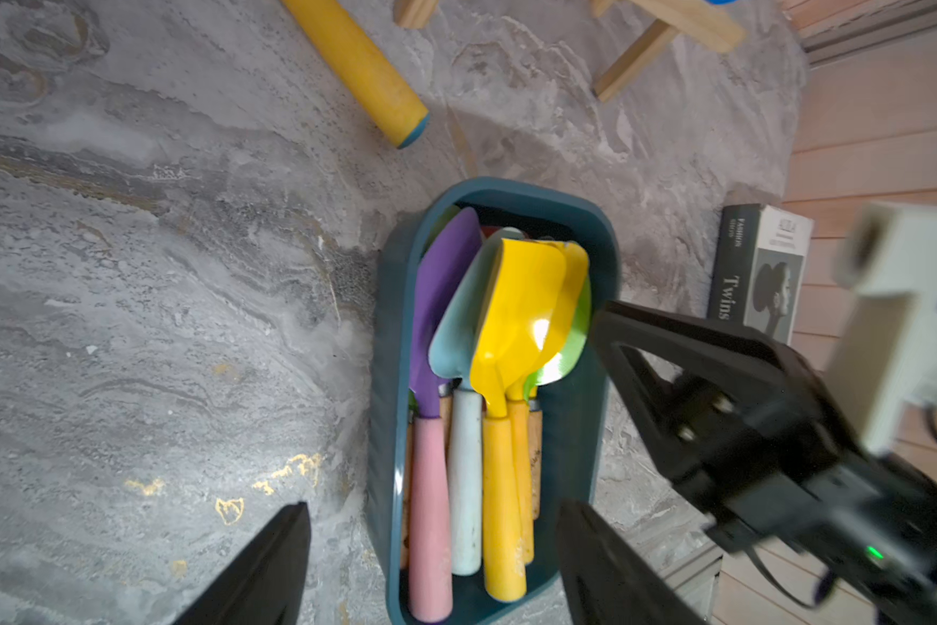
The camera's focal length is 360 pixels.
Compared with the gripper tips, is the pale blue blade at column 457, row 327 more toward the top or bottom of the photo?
top
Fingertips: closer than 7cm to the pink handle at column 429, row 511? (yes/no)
no
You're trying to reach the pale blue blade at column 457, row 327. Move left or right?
right
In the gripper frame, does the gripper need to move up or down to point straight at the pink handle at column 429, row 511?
down
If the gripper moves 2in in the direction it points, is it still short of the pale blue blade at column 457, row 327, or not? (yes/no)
yes
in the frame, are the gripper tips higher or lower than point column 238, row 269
lower
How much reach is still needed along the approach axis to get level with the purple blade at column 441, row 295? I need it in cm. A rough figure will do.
12cm
